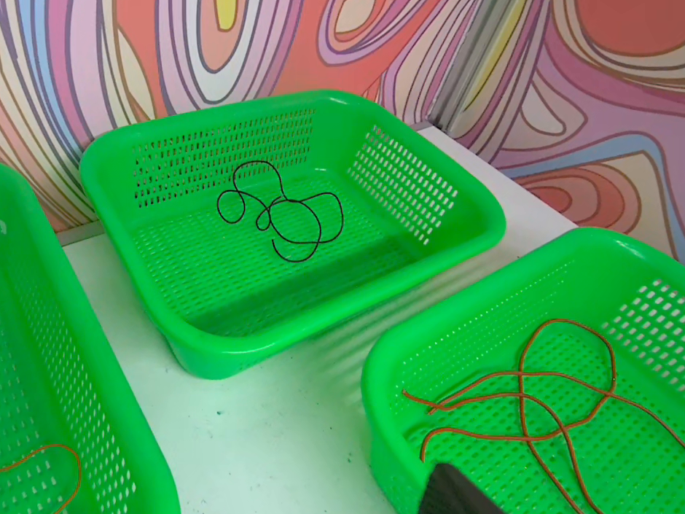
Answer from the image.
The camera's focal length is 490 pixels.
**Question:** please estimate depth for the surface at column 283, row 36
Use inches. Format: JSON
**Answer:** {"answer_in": 21.7}

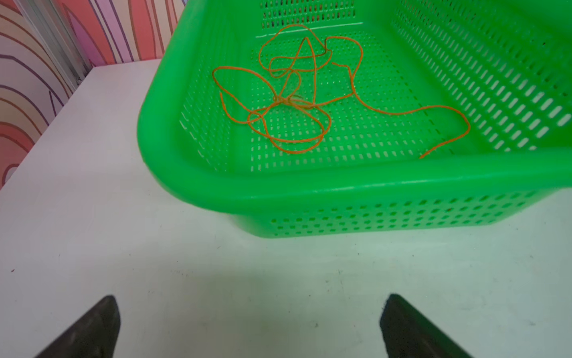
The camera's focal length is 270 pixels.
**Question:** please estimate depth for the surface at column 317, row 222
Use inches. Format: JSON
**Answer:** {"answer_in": 6.6}

